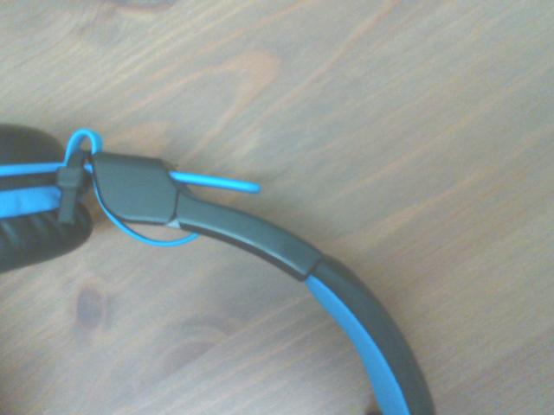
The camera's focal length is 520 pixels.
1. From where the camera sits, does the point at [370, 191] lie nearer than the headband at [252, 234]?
no
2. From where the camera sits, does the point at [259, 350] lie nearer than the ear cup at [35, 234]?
no
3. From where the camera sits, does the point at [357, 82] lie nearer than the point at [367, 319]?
no
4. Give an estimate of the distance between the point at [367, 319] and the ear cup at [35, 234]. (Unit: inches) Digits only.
3.2
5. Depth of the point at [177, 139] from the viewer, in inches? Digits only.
6.2
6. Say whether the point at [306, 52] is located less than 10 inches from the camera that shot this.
yes
